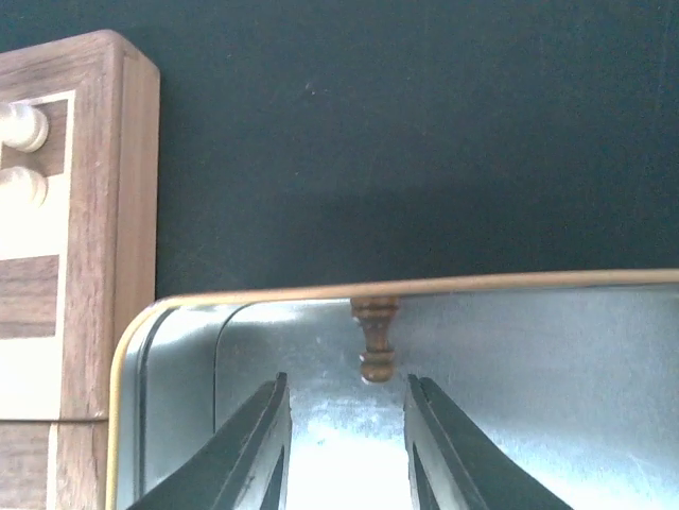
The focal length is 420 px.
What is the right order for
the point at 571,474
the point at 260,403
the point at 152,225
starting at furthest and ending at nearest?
the point at 152,225 > the point at 571,474 > the point at 260,403

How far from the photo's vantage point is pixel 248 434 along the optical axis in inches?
2.61

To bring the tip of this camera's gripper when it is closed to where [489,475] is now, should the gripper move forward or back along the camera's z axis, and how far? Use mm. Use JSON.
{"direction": "back", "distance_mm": 41}

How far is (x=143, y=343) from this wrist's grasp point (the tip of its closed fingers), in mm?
54

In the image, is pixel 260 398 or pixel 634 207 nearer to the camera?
pixel 260 398

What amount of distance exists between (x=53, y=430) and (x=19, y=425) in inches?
0.57

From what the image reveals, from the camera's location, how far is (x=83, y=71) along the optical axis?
156 mm

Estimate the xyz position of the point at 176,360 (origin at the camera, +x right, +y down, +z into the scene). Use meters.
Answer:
(-0.048, 0.031, 0.124)

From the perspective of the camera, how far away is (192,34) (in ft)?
0.58

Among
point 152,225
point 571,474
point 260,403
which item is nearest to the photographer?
point 260,403

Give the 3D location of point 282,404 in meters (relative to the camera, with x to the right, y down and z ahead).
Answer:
(-0.011, 0.032, 0.089)

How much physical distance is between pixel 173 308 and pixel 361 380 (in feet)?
0.22

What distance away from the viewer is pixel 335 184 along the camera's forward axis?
0.15 m

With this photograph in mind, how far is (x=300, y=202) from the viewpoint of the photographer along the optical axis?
0.15 meters

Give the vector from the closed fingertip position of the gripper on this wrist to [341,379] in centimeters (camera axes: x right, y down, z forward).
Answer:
(-0.1, 0.9, 4.6)

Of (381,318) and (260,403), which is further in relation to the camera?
(381,318)

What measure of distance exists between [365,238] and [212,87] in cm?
9.1

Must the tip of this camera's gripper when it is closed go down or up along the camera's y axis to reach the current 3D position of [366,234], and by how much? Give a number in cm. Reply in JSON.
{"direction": "up", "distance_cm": 4.1}

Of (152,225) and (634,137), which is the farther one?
(152,225)

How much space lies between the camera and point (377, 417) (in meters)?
0.14

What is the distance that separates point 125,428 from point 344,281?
7.9cm

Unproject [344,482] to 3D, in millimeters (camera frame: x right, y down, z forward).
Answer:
(3, 75, 137)

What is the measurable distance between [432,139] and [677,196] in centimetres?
7.8

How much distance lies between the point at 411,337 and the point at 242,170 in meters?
0.09

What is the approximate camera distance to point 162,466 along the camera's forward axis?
0.12 m

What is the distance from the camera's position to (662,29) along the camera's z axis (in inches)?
5.29

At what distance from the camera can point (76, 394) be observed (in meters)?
0.14
